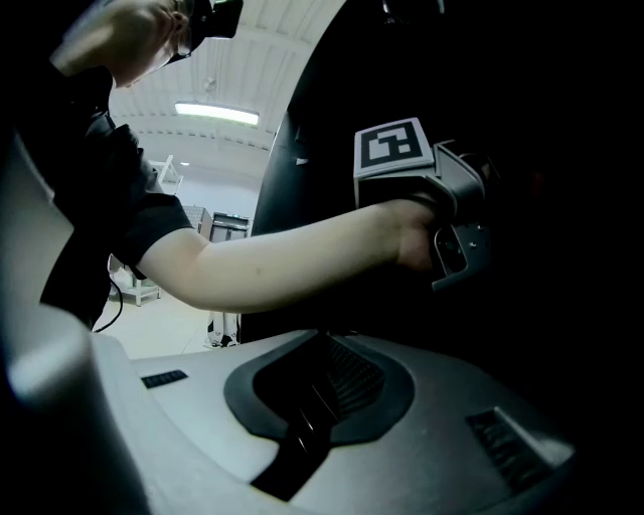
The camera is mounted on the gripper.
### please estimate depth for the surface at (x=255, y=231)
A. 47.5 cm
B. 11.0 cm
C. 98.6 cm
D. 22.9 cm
D. 22.9 cm

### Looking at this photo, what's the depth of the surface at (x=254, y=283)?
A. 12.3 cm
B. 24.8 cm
A. 12.3 cm

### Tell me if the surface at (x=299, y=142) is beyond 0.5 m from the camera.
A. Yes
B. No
B. No

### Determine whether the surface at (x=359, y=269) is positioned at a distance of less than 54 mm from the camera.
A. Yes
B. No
B. No

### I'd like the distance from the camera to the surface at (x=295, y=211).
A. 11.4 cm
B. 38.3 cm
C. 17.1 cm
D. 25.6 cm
D. 25.6 cm

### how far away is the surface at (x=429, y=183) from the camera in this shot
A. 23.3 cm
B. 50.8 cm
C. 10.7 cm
C. 10.7 cm

